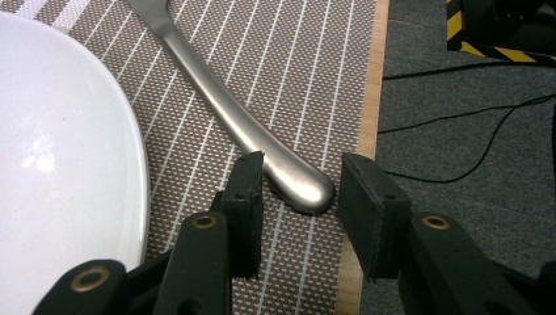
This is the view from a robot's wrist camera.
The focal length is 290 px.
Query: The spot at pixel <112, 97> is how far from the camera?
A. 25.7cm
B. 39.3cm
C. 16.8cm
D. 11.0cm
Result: D
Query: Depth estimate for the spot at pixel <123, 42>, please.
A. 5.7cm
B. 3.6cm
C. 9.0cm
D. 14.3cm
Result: D
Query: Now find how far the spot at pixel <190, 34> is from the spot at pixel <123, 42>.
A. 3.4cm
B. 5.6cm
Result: A
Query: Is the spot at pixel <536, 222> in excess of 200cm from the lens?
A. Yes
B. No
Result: B
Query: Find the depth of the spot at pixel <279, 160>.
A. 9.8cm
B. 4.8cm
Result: A
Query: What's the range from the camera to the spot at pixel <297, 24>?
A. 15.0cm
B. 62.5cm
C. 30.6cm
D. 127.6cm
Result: A
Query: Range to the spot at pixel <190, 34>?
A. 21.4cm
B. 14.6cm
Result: B
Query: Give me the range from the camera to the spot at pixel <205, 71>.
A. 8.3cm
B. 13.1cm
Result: B
